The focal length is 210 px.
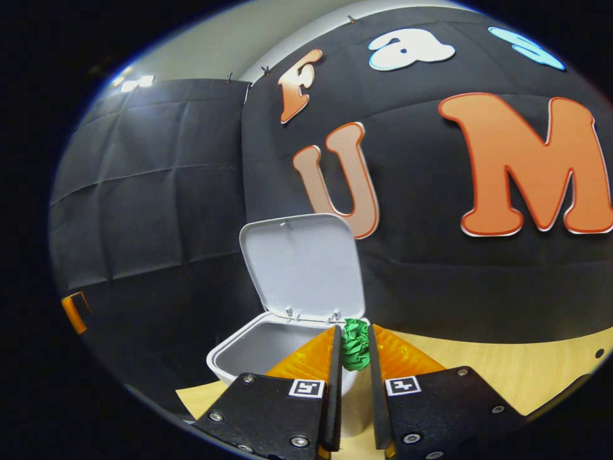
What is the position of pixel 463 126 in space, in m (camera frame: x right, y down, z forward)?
(0.260, -0.214, 0.235)

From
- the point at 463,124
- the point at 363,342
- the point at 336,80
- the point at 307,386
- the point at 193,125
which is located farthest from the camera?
the point at 193,125

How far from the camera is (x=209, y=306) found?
0.770 m

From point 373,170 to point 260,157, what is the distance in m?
0.500

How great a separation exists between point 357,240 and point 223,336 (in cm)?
79.4

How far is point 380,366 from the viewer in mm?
76

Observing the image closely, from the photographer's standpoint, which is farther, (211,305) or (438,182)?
(211,305)

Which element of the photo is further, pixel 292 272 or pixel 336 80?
pixel 336 80

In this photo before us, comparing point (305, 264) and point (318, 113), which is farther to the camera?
point (318, 113)

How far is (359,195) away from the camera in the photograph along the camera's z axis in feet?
1.474

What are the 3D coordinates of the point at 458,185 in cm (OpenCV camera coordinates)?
(26.8, -9.5, 28.3)

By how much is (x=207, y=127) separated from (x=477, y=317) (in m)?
1.224

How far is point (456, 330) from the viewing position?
0.353m

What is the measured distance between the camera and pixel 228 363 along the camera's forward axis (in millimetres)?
226

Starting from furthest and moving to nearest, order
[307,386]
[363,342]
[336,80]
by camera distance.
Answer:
1. [336,80]
2. [363,342]
3. [307,386]

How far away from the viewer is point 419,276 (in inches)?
15.72

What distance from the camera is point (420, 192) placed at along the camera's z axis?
348 millimetres

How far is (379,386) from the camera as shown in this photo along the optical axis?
57 millimetres

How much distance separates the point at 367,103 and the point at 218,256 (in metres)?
0.759

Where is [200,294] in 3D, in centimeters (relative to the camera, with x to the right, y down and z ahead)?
(-46.9, 30.0, 75.9)

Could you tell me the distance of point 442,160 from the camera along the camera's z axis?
29.4 centimetres

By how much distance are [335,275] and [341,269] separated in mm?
16

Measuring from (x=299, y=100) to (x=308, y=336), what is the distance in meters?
0.720
